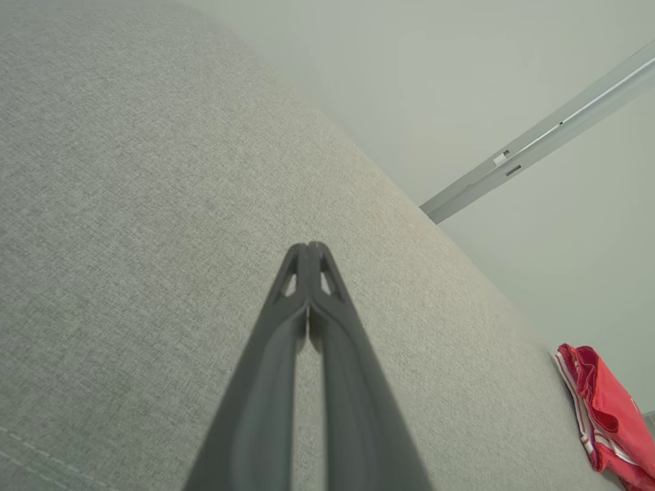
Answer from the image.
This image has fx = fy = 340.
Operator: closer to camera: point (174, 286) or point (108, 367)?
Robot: point (108, 367)
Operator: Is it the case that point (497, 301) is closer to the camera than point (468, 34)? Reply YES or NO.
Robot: YES
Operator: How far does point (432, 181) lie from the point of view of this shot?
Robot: ~833 mm
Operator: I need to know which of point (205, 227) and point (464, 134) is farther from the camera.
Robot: point (464, 134)
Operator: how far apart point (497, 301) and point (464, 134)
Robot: ~403 mm
